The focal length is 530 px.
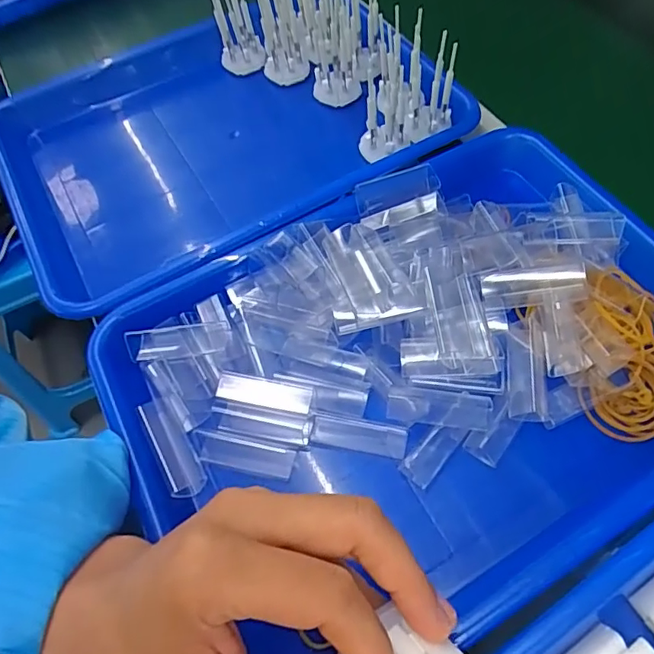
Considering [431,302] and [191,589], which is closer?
[191,589]

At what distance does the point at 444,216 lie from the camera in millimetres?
311

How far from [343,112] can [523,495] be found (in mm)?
324

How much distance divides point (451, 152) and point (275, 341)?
0.185 meters

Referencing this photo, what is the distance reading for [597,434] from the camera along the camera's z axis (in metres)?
0.276

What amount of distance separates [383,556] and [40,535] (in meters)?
0.137

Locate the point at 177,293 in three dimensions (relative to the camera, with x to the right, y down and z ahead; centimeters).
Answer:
(-9.1, -2.1, 33.8)

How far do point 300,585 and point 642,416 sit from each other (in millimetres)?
217

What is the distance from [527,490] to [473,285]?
113mm

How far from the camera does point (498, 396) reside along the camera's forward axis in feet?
0.939

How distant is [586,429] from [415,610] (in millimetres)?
156

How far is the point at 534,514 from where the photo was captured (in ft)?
0.868

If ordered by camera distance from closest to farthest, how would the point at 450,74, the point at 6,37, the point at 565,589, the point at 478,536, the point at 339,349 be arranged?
the point at 565,589, the point at 478,536, the point at 339,349, the point at 450,74, the point at 6,37

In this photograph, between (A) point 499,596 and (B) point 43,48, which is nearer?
(A) point 499,596

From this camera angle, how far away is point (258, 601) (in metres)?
0.159

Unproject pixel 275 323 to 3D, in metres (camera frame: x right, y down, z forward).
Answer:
(-0.029, -0.003, 0.316)

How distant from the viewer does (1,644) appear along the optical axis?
0.651ft

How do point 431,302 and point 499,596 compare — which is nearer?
point 499,596

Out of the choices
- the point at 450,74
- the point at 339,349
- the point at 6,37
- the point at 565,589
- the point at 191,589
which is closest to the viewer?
the point at 191,589

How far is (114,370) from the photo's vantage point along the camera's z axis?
1.040ft

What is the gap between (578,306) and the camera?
0.305 metres

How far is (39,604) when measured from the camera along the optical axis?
205 millimetres

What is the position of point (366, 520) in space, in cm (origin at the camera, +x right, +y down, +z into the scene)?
(1.4, 6.3, 17.5)
